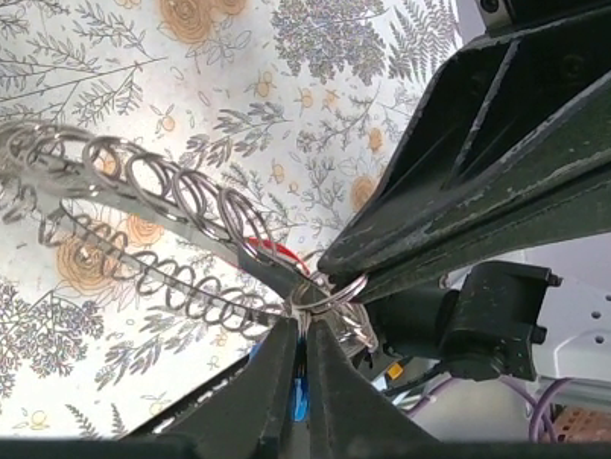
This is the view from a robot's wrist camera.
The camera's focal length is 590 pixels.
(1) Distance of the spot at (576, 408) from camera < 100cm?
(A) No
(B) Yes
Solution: B
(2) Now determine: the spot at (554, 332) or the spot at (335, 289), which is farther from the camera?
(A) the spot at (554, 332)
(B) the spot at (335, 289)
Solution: A
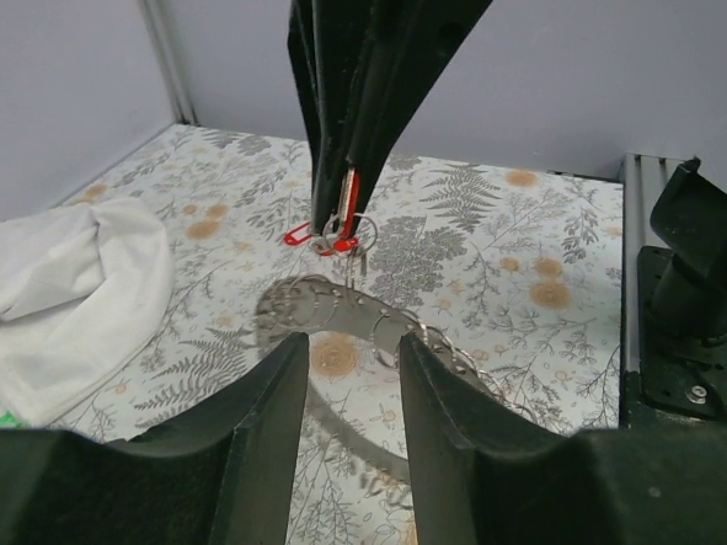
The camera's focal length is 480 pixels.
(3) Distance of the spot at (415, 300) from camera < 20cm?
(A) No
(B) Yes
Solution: A
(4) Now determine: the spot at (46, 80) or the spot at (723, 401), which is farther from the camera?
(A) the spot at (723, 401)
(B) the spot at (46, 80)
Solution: B
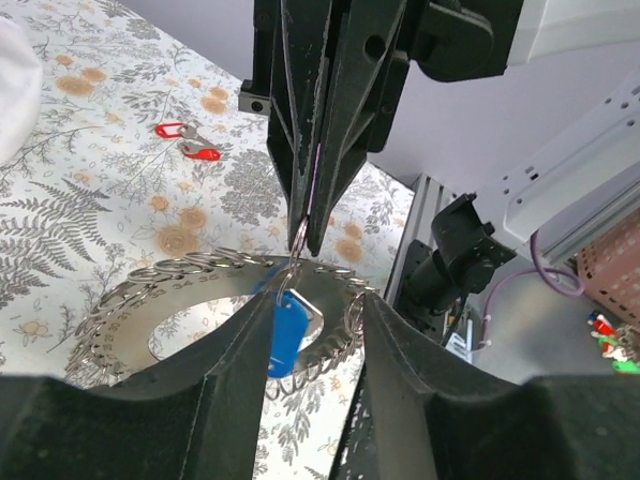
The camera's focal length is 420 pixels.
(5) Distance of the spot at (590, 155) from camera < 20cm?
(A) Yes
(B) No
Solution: B
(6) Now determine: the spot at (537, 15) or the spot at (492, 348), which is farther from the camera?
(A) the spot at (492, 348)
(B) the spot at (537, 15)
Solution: A
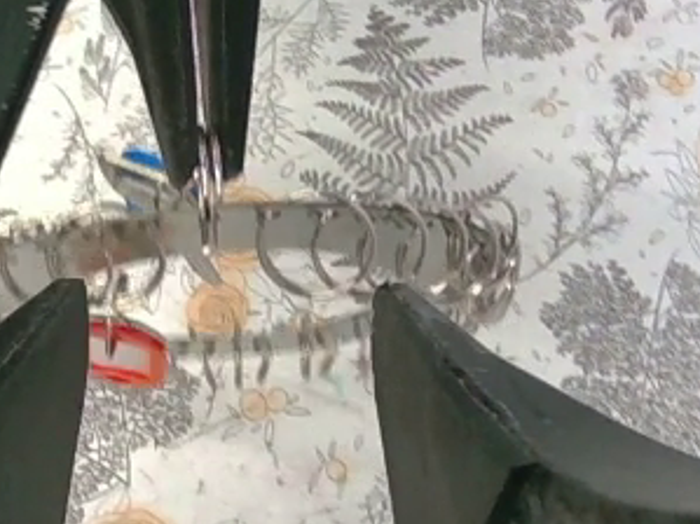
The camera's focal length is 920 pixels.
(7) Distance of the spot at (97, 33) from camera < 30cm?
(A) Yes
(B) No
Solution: B
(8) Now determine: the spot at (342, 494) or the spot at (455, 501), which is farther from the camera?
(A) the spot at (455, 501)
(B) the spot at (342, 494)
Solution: B
